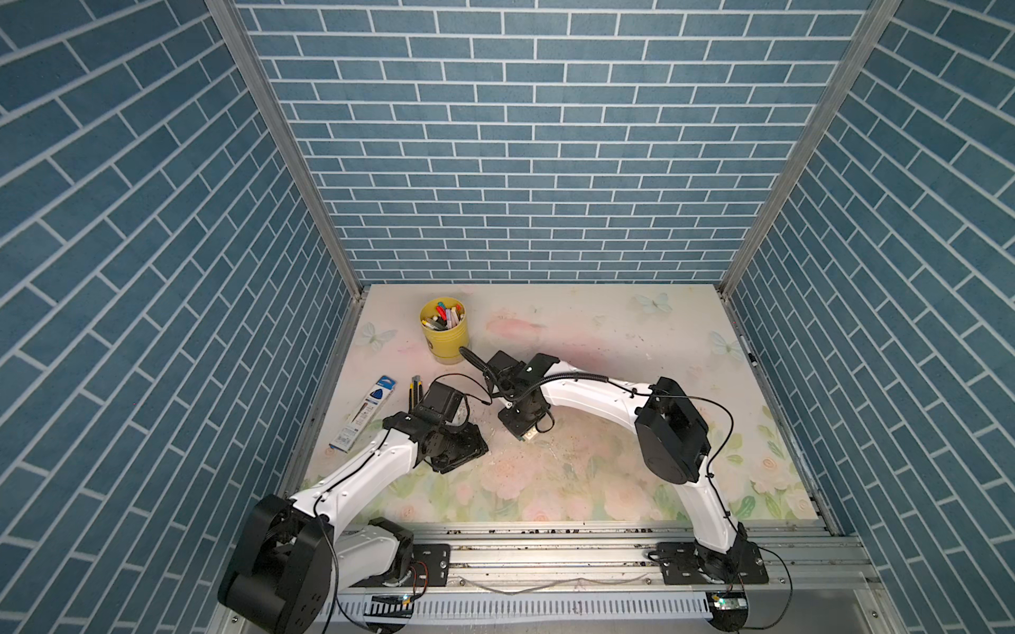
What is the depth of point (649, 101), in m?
0.84
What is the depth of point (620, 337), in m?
1.12
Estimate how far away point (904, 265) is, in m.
0.69
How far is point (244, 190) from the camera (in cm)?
78.0
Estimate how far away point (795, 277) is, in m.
0.97
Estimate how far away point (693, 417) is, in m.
0.57
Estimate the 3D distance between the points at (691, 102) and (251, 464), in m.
1.20
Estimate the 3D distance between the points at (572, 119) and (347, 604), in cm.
107.7
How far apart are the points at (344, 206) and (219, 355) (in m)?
0.51
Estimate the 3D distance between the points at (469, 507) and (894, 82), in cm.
115.0
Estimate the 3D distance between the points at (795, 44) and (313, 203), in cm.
112.8
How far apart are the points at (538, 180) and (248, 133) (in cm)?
62.9
